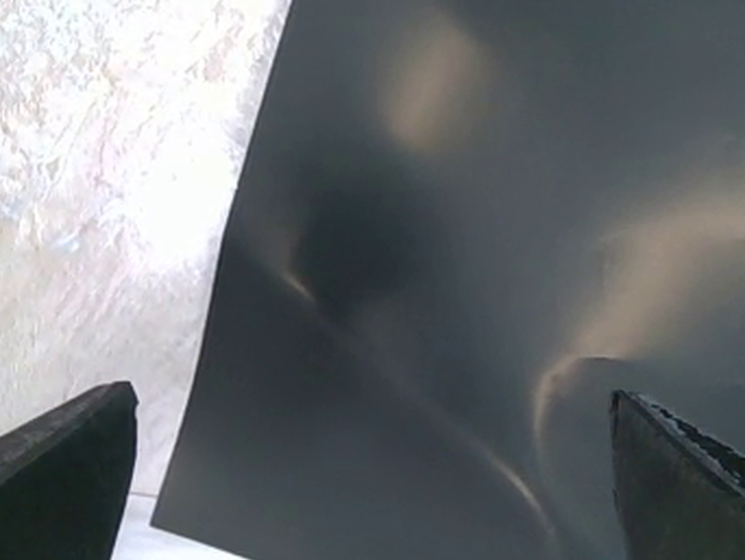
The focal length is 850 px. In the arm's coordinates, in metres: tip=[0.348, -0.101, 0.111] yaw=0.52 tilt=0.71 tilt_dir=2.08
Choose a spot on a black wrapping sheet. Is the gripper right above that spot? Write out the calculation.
Black wrapping sheet: pixel (687, 90)
Going straight down, the gripper lands at: (381, 306)
Error right in the picture ≈ 0.086 m
Error up in the picture ≈ 0.061 m
Picture right, in the arm's axes = (cos(yaw), sin(yaw)) = (cos(0.52), sin(0.52)) = (0.868, 0.497)
Picture up, in the arm's axes = (-sin(yaw), cos(yaw)) = (-0.497, 0.868)
Move = error right × picture right + error up × picture up = 0.086 × (0.868, 0.497) + 0.061 × (-0.497, 0.868) = (0.044, 0.096) m
Goal = tip + move = (0.348, -0.101) + (0.044, 0.096) = (0.392, -0.005) m
Length of the move = √(0.044² + 0.096²) = 0.106 m
Lined up (within 0.02 m)? 0.106 ≥ 0.02, so no
